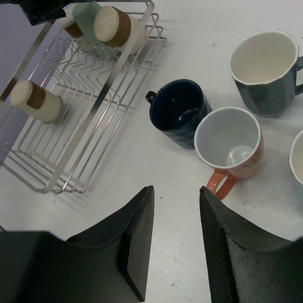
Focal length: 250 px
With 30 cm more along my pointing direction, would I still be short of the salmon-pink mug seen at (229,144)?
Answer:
no
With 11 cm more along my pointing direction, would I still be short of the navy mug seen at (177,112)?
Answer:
yes
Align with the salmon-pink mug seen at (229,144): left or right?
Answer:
right
